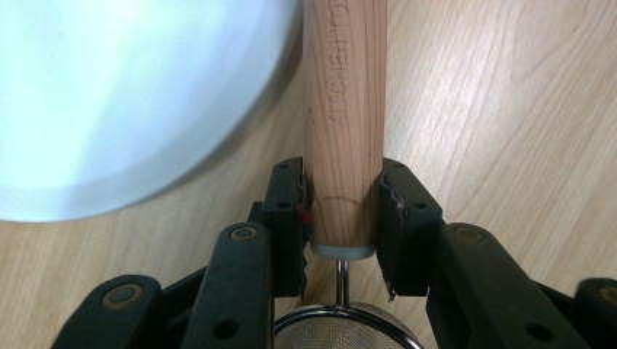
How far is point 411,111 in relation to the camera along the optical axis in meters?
0.122

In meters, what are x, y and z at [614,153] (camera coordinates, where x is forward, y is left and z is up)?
(0.122, -0.119, 0.008)

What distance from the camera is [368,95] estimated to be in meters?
0.086

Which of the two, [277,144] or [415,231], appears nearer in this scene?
[415,231]

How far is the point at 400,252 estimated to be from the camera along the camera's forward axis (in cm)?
7.7

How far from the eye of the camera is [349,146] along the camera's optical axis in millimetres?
88

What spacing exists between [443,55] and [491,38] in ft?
0.062

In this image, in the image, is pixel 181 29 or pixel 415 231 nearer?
pixel 415 231

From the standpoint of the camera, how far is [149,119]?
117 millimetres

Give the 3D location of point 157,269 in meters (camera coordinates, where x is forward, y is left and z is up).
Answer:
(0.132, 0.063, -0.040)

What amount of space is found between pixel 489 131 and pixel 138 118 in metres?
0.134

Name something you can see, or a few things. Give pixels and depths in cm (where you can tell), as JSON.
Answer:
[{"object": "wooden handle", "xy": [344, 124], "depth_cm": 8.7}, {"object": "round metal mesh strainer", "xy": [347, 327]}]

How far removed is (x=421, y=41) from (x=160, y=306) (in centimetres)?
12.0

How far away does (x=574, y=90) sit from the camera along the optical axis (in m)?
0.120

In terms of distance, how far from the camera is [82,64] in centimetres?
11.5

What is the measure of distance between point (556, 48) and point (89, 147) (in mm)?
180

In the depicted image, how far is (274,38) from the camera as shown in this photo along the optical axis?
11.2 centimetres
